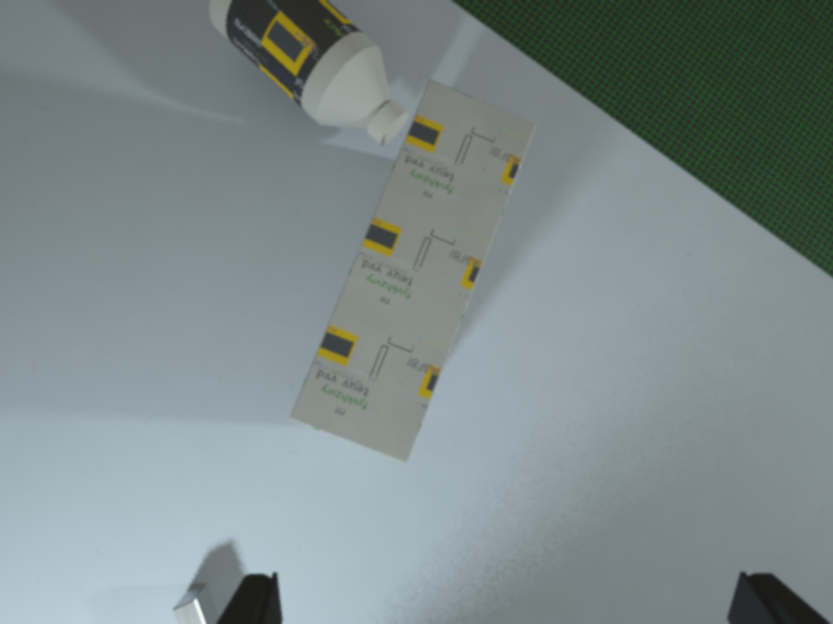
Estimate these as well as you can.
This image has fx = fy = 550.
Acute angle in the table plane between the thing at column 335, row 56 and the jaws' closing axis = 43 deg
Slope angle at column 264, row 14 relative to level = 24 deg
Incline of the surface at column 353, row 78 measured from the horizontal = 36 deg
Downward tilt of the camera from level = 83 deg
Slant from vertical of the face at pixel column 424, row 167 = 90 deg
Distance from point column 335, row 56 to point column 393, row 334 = 7.9 inches
